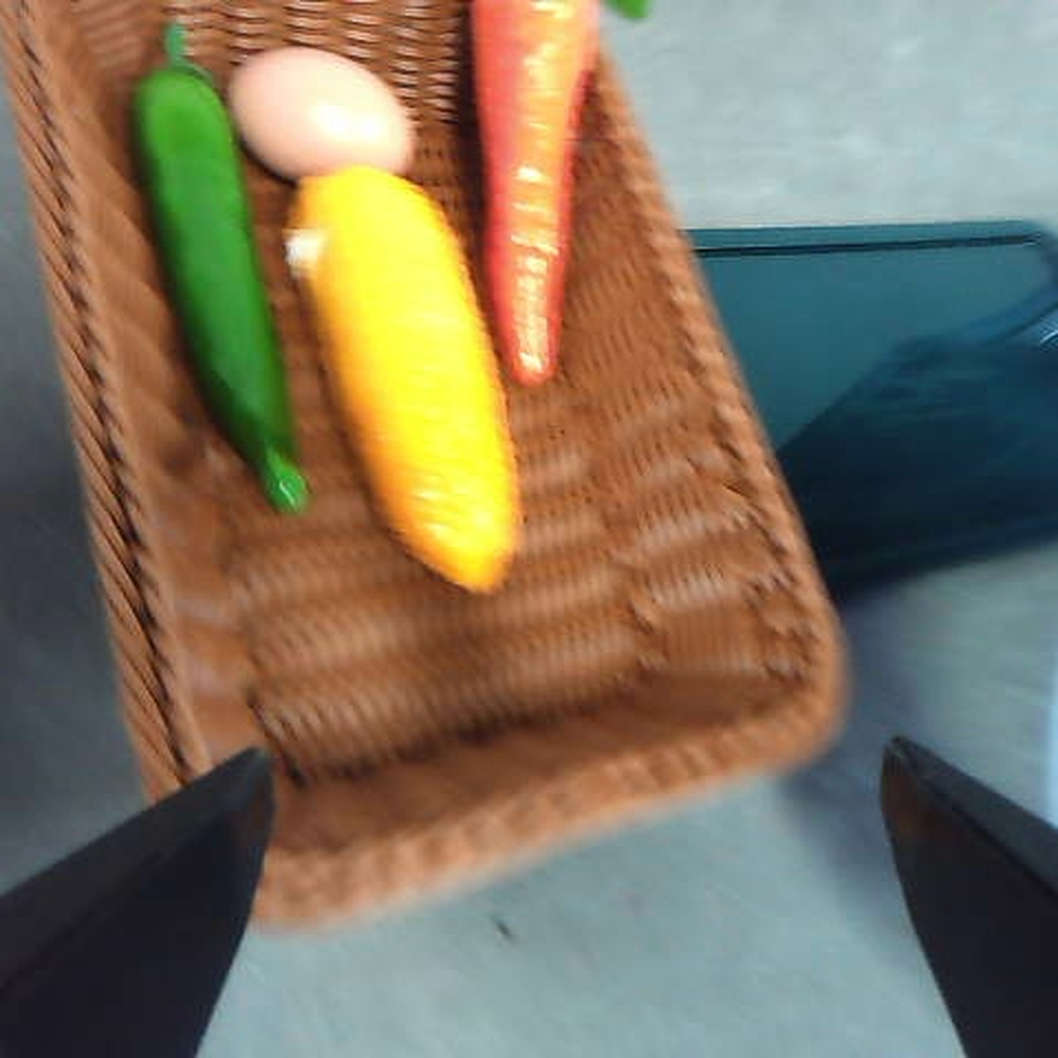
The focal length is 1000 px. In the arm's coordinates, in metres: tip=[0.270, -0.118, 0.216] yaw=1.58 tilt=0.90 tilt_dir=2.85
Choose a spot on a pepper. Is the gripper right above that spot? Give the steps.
Pepper: pixel (210, 265)
Where the gripper would land: (386, 909)
Offset right in the image ~ -0.067 m
Offset up in the image ~ 0.184 m
Image right, in the arm's axes = (cos(yaw), sin(yaw)) = (cos(1.58), sin(1.58)) = (-0.009, 1.000)
Image up, in the arm's axes = (-sin(yaw), cos(yaw)) = (-1.000, -0.009)
Move = offset right * image right + offset up * image up = -0.067 * (-0.009, 1.000) + 0.184 * (-1.000, -0.009) = (-0.183, -0.069) m
New position = tip + move = (0.270, -0.118) + (-0.183, -0.069) = (0.087, -0.187) m
Length of the move = sqrt((-0.183)**2 + (-0.069)**2) = 0.196 m
Lined up (within 0.02 m)? 0.196 >= 0.02, so no
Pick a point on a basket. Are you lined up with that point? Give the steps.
Basket: pixel (743, 664)
Where the gripper would land: (386, 909)
Offset right in the image ~ 0.110 m
Offset up in the image ~ 0.080 m
Image right, in the arm's axes = (cos(yaw), sin(yaw)) = (cos(1.58), sin(1.58)) = (-0.009, 1.000)
Image up, in the arm's axes = (-sin(yaw), cos(yaw)) = (-1.000, -0.009)
Move = offset right * image right + offset up * image up = 0.110 * (-0.009, 1.000) + 0.080 * (-1.000, -0.009) = (-0.081, 0.109) m
New position = tip + move = (0.270, -0.118) + (-0.081, 0.109) = (0.189, -0.009) m
Length of the move = sqrt((-0.081)**2 + 0.109**2) = 0.136 m
Lined up (within 0.02 m)? 0.136 >= 0.02, so no
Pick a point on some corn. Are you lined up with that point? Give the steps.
Corn: pixel (408, 375)
Where the gripper would land: (386, 909)
Offset right in the image ~ -0.008 m, after correcting for the viewing angle (in raw pixels, the point is right of the landing spot)
Offset up in the image ~ 0.148 m
Image right, in the arm's axes = (cos(yaw), sin(yaw)) = (cos(1.58), sin(1.58)) = (-0.009, 1.000)
Image up, in the arm's axes = (-sin(yaw), cos(yaw)) = (-1.000, -0.009)
Move = offset right * image right + offset up * image up = -0.008 * (-0.009, 1.000) + 0.148 * (-1.000, -0.009) = (-0.148, -0.009) m
New position = tip + move = (0.270, -0.118) + (-0.148, -0.009) = (0.122, -0.127) m
Length of the move = sqrt((-0.148)**2 + (-0.009)**2) = 0.148 m
Lined up (within 0.02 m)? 0.148 >= 0.02, so no
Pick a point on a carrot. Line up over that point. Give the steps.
Carrot: pixel (527, 179)
Where the gripper would land: (386, 909)
Offset right in the image ~ 0.027 m
Offset up in the image ~ 0.239 m
Image right, in the arm's axes = (cos(yaw), sin(yaw)) = (cos(1.58), sin(1.58)) = (-0.009, 1.000)
Image up, in the arm's axes = (-sin(yaw), cos(yaw)) = (-1.000, -0.009)
Move = offset right * image right + offset up * image up = 0.027 * (-0.009, 1.000) + 0.239 * (-1.000, -0.009) = (-0.239, 0.025) m
New position = tip + move = (0.270, -0.118) + (-0.239, 0.025) = (0.031, -0.093) m
Length of the move = sqrt((-0.239)**2 + 0.025**2) = 0.240 m
Lined up already (within 0.02 m)? 0.240 >= 0.02, so no
